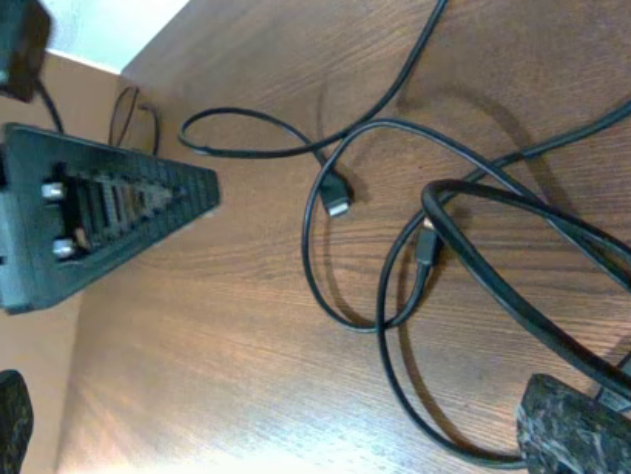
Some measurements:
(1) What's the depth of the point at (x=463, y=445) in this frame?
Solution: approx. 279mm
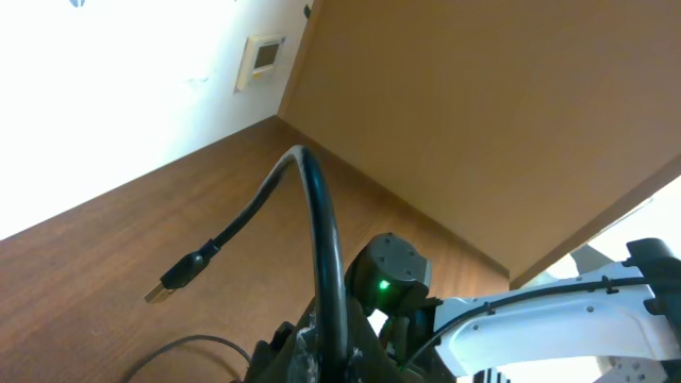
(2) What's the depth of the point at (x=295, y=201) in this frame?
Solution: approx. 796mm
